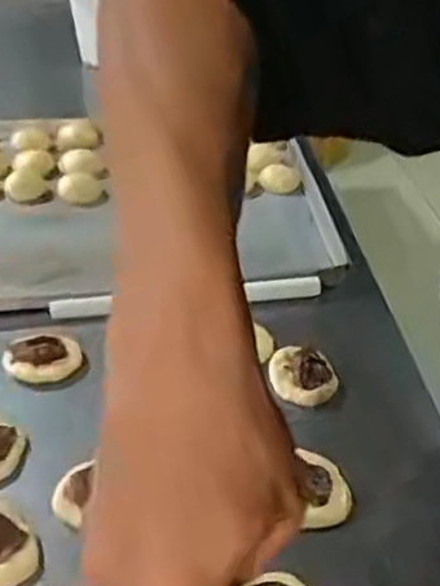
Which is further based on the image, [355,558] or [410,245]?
[410,245]

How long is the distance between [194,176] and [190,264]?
32 millimetres

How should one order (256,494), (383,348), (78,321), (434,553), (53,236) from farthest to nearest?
(53,236)
(78,321)
(383,348)
(434,553)
(256,494)

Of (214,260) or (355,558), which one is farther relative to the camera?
(355,558)

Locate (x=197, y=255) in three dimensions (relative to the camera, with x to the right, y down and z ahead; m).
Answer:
(-0.007, -0.013, 0.263)

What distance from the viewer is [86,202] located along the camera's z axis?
1.02 meters

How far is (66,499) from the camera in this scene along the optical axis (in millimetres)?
584

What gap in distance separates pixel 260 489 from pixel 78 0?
4.167 ft

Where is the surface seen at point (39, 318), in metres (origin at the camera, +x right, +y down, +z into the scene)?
(-0.190, 0.030, 0.802)

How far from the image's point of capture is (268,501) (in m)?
0.25

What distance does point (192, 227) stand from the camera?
26.5 centimetres

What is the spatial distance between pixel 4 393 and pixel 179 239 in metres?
0.49

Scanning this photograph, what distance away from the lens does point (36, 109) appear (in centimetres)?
192.7

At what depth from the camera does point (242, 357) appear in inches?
10.04

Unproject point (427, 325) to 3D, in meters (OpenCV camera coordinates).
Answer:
(0.185, 0.028, 0.634)

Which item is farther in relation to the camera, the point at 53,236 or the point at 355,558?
the point at 53,236

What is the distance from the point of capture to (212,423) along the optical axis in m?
0.25

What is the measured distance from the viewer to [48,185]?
1048mm

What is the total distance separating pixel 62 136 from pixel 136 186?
2.874 ft

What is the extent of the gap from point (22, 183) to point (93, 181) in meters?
0.10

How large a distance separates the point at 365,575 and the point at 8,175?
71.4 cm

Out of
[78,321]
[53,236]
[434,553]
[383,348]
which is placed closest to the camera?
[434,553]

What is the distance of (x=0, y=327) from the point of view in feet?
2.60
